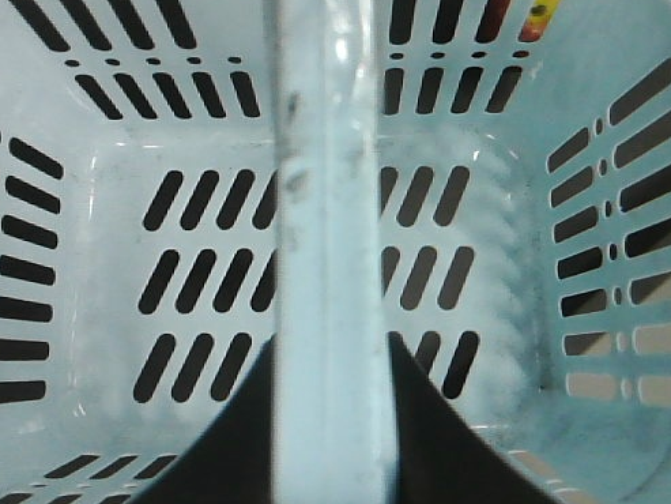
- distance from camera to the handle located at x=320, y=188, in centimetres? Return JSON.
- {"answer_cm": 8.8}
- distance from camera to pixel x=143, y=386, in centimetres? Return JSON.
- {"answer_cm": 32.7}
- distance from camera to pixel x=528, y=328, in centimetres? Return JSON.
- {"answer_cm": 32.4}
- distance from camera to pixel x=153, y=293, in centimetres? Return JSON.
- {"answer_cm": 33.6}
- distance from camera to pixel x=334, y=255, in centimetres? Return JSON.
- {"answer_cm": 8.6}
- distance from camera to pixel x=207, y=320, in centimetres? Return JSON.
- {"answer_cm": 33.2}
